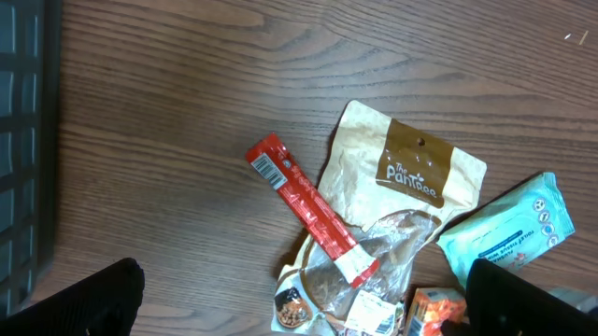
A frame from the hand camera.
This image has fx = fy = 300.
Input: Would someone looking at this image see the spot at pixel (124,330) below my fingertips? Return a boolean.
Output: true
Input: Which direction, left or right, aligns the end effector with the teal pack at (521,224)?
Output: right
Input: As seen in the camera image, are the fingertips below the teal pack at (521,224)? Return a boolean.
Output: true
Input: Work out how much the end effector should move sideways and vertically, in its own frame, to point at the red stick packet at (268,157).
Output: 2.7 centimetres to the left, 3.5 centimetres down
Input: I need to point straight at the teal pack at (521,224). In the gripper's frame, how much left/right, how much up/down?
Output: 21.7 centimetres to the right, 10.7 centimetres down
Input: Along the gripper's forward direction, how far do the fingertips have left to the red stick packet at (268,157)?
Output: 17.1 centimetres
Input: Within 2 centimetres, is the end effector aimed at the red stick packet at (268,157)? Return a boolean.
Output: false
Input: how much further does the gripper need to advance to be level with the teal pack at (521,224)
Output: 17.0 centimetres
